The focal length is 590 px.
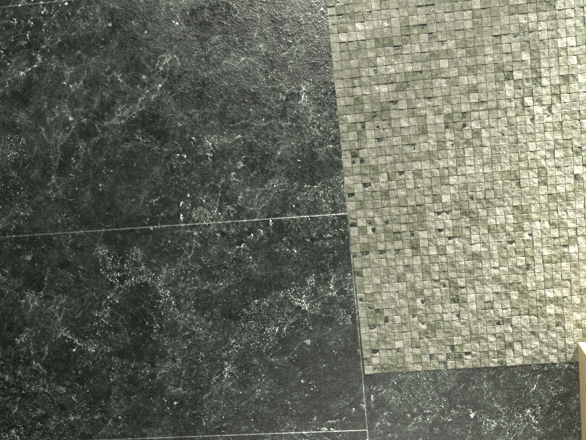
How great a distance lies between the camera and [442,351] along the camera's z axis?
1387 millimetres

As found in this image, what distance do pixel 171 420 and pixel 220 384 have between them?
6.7 inches

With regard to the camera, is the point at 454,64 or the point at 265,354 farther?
the point at 265,354

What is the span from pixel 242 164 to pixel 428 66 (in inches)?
19.7

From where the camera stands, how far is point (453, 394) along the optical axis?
1.40m

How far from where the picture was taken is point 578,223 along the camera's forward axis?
49.7 inches

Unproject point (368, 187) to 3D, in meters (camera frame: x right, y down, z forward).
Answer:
(0.18, -0.08, 1.38)

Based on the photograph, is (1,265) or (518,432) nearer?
(518,432)

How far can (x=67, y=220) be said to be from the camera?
1577mm

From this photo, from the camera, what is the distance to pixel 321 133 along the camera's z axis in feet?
4.55

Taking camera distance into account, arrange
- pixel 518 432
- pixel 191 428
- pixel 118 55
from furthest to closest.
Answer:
1. pixel 191 428
2. pixel 118 55
3. pixel 518 432

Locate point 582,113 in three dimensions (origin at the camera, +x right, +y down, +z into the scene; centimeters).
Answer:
(65, -24, 123)

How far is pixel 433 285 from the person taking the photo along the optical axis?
4.50 feet

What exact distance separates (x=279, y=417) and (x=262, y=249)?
0.43 m

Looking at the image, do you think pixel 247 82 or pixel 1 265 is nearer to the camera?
pixel 247 82

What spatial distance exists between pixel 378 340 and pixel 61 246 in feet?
2.71

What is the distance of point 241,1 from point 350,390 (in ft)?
3.17

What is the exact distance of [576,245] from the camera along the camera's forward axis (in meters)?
1.27

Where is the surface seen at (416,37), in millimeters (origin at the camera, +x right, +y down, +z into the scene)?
(277, -414, 1299)

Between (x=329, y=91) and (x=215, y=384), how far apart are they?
0.79 meters

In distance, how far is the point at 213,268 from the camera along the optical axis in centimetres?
150

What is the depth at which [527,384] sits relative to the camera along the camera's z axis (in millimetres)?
1350

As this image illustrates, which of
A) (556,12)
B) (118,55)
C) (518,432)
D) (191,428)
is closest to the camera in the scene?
(556,12)
